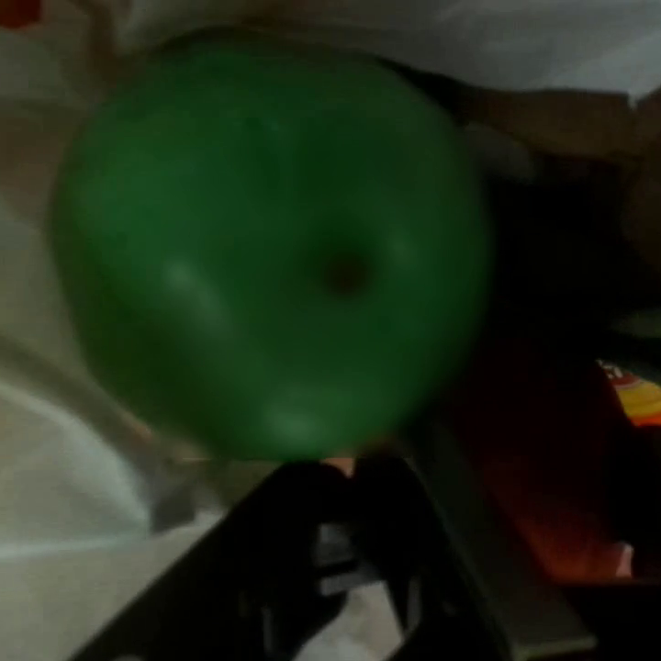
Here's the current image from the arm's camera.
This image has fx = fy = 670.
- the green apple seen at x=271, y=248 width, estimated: 7 cm
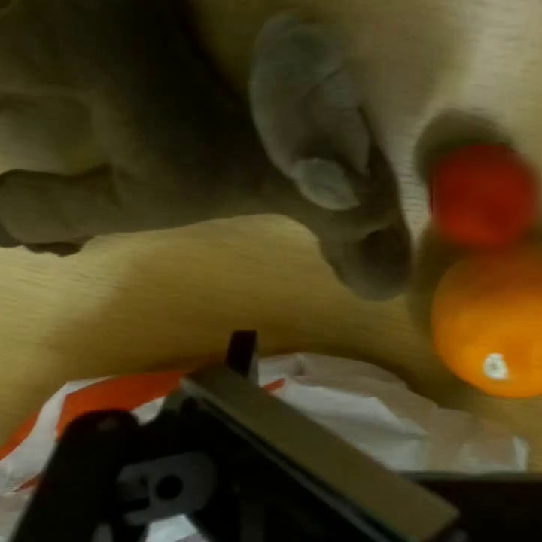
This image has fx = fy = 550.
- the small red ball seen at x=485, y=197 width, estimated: 4 cm
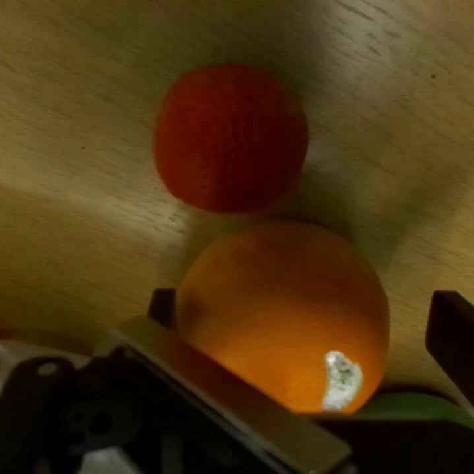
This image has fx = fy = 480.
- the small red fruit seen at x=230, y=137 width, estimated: 4 cm
